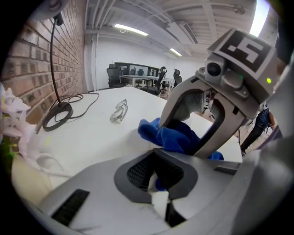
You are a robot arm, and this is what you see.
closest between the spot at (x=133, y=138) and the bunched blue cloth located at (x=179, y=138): bunched blue cloth located at (x=179, y=138)
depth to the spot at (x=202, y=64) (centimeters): 313.1
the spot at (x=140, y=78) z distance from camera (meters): 1.996
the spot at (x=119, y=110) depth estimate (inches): 9.1
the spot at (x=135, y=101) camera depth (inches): 12.7
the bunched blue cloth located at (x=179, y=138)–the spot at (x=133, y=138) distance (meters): 0.106
